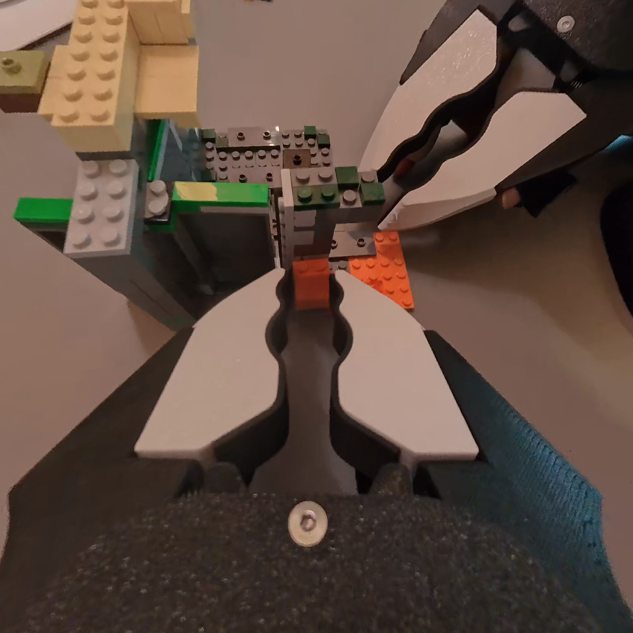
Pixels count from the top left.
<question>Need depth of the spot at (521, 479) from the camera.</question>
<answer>Approx. 6 cm.</answer>
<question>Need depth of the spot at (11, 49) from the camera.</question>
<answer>Approx. 21 cm.</answer>
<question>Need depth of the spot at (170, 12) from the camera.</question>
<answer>Approx. 10 cm.</answer>
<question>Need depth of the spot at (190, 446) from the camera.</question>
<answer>Approx. 6 cm.</answer>
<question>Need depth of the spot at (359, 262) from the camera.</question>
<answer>Approx. 18 cm.</answer>
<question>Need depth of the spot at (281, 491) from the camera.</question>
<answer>Approx. 15 cm.</answer>
